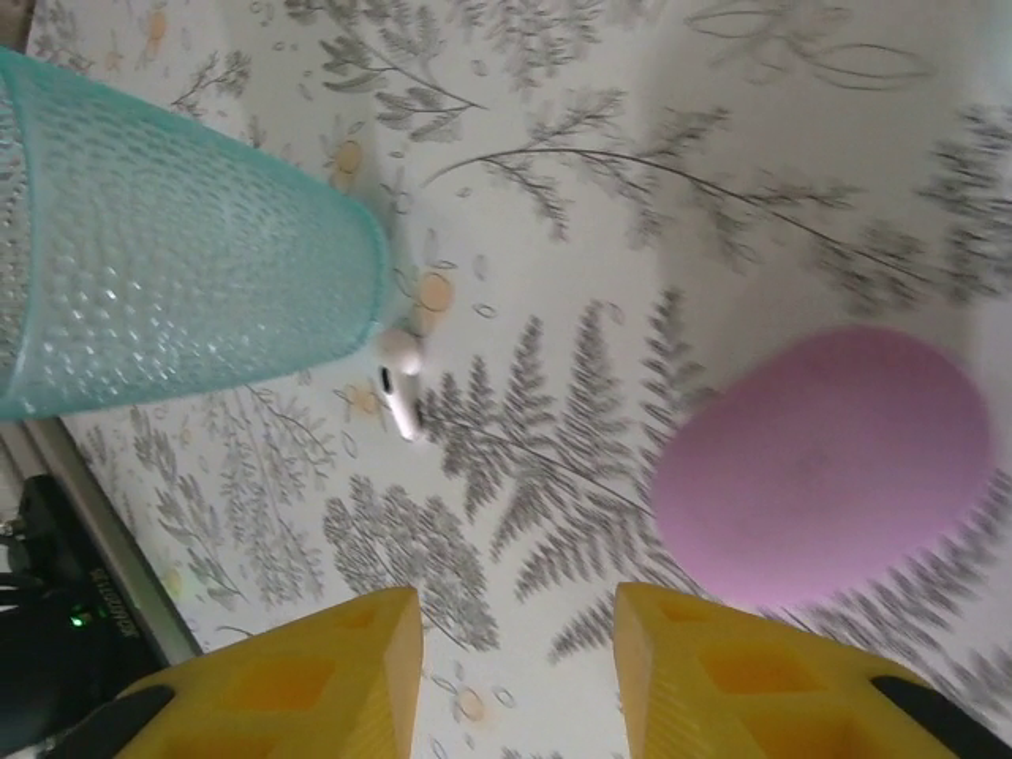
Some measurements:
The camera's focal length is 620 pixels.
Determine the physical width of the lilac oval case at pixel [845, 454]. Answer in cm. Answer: My estimate is 3.9 centimeters.
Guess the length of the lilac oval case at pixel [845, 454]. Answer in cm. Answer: About 5.7 centimeters, I think.
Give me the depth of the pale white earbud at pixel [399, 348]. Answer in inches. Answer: Estimated at 7.1 inches.
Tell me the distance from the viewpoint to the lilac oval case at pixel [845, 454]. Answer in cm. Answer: I'd estimate 10.2 centimeters.
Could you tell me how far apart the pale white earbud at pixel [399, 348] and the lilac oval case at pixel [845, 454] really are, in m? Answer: About 0.121 meters, straight-line.
